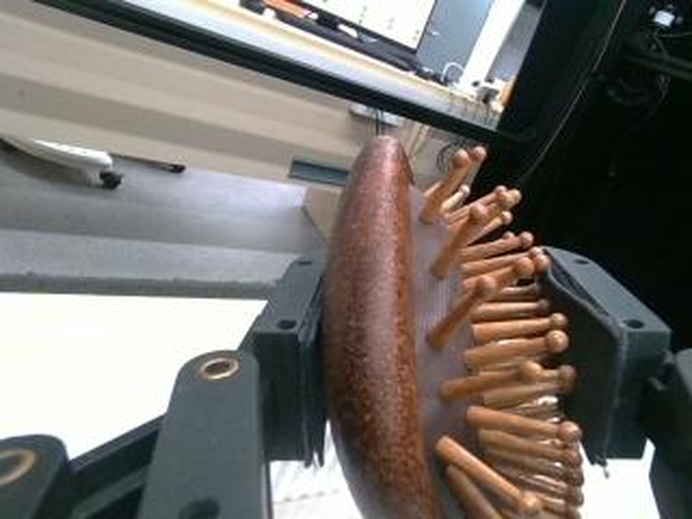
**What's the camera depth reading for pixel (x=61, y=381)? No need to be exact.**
27 cm.

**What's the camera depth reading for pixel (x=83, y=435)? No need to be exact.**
24 cm.

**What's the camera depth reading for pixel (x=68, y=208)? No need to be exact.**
150 cm.

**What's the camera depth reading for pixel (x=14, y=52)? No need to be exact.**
103 cm.

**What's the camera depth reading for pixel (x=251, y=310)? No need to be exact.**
39 cm.

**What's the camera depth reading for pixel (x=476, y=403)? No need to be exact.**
9 cm.

